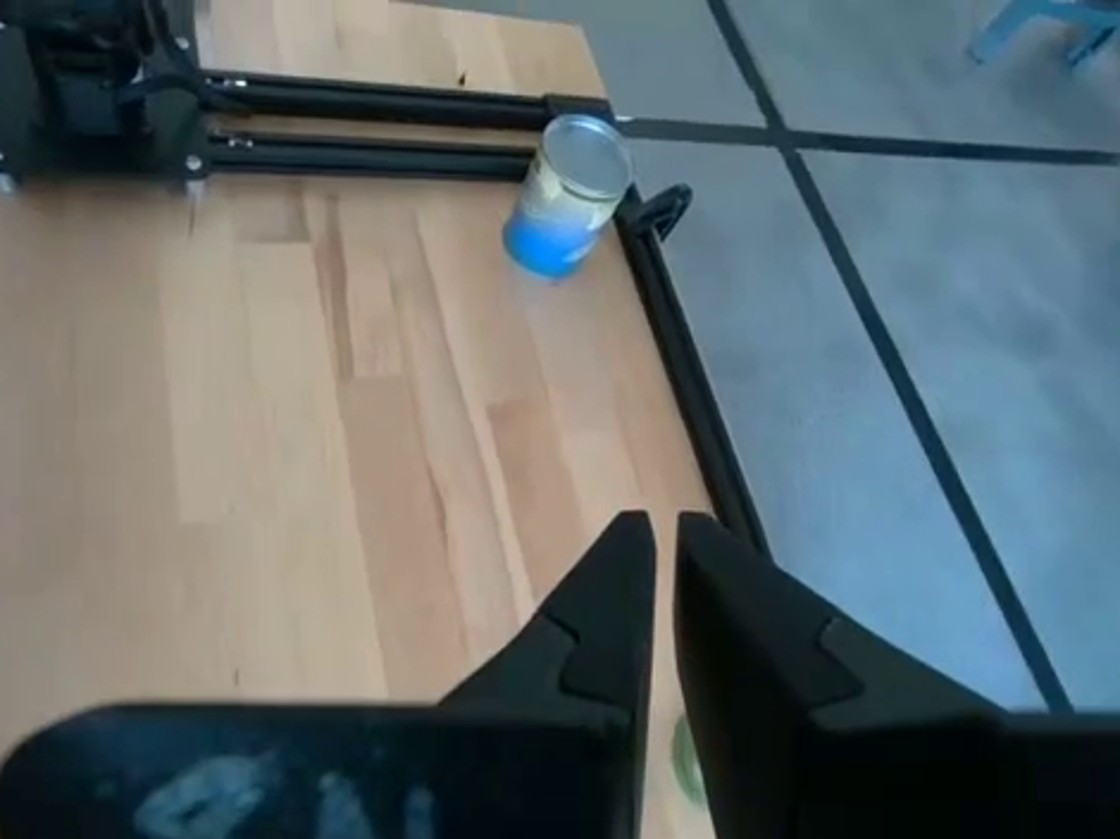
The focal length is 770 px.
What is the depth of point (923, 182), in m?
2.358
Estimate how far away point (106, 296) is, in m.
0.460
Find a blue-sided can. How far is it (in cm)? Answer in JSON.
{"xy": [575, 187], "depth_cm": 50.6}
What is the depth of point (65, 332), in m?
0.442
